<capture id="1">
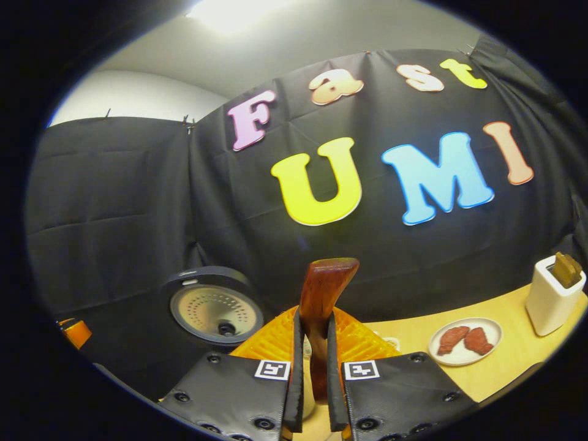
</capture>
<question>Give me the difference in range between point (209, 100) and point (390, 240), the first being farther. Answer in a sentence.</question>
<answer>Measured from the camera, point (209, 100) sits behind point (390, 240) by 1445 millimetres.</answer>
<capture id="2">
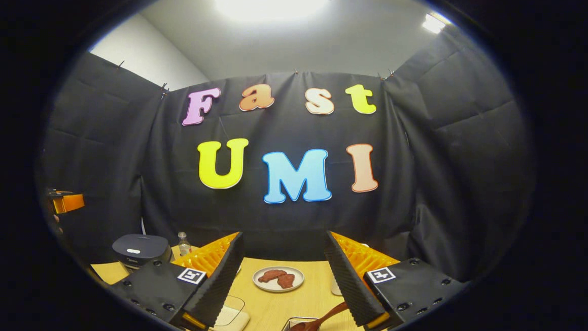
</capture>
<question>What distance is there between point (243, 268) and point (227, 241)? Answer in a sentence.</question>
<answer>distance from point (243, 268) to point (227, 241) is roughly 692 millimetres</answer>
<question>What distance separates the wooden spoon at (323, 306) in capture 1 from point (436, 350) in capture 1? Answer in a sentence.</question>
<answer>The wooden spoon at (323, 306) in capture 1 and point (436, 350) in capture 1 sit about 488 millimetres from each other.</answer>
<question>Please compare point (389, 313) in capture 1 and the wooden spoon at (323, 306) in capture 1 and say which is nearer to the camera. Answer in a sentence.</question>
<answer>In the depth comparison of point (389, 313) in capture 1 and the wooden spoon at (323, 306) in capture 1, the closer one is the wooden spoon at (323, 306) in capture 1.</answer>
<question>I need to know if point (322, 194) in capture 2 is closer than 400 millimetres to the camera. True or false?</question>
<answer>False</answer>
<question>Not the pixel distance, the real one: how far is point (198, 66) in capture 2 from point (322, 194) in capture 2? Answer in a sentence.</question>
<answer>The estimated distance from point (322, 194) in capture 2 to point (198, 66) in capture 2 is 3221 millimetres.</answer>
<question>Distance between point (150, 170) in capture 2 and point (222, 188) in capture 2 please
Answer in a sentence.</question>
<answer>The distance separating point (150, 170) in capture 2 and point (222, 188) in capture 2 is roughly 641 millimetres.</answer>
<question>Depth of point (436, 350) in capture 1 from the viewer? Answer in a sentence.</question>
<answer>In camera coordinates, point (436, 350) in capture 1 has a depth of 285 millimetres.</answer>
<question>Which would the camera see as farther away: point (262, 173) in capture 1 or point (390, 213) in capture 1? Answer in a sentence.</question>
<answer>Of point (262, 173) in capture 1 and point (390, 213) in capture 1, the one with the larger depth is point (262, 173) in capture 1.</answer>
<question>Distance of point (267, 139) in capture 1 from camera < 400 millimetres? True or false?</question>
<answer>False</answer>
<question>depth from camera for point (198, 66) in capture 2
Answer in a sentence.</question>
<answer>In camera coordinates, point (198, 66) in capture 2 has a depth of 2115 millimetres.</answer>
